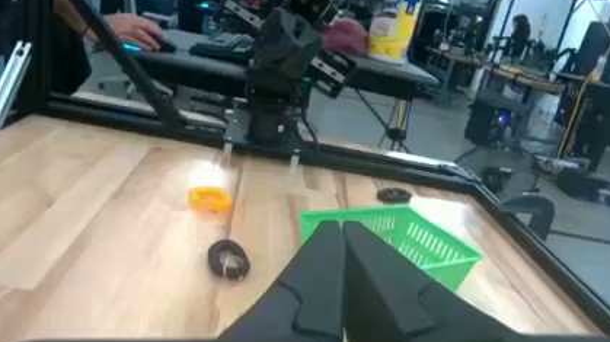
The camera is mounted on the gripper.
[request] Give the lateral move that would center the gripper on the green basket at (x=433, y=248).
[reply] right by 0.132 metres
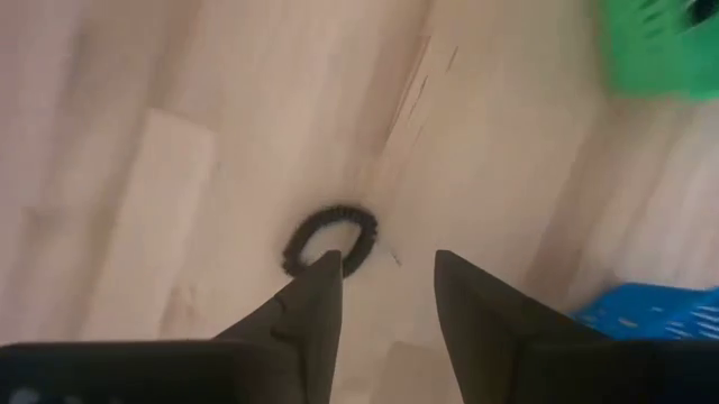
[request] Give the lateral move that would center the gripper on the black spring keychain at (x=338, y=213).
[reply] left by 0.021 metres
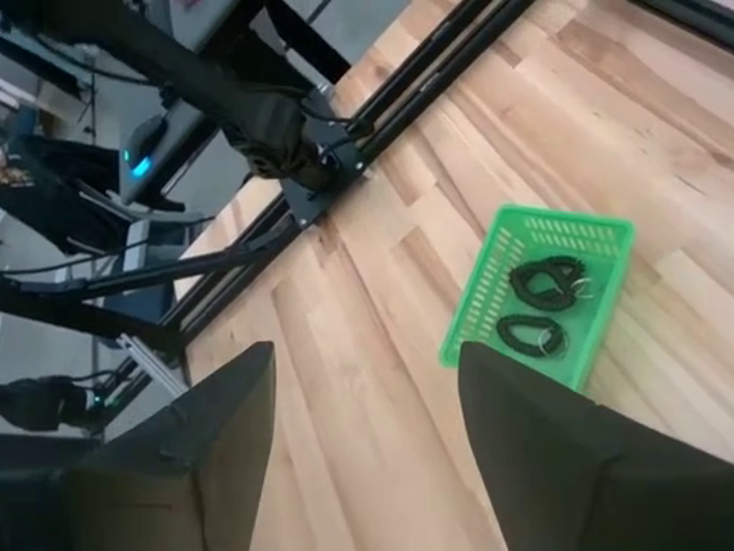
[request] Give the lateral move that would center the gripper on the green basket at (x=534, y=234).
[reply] right by 0.179 metres
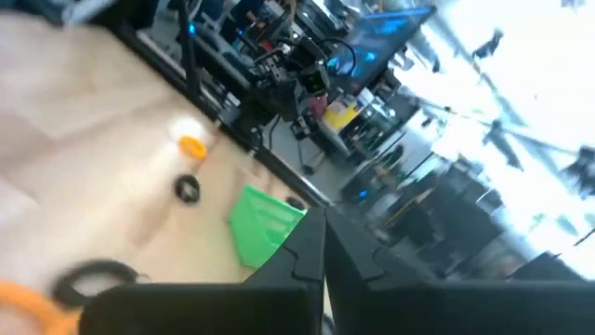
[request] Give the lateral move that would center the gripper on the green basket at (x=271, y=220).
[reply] left by 0.051 metres
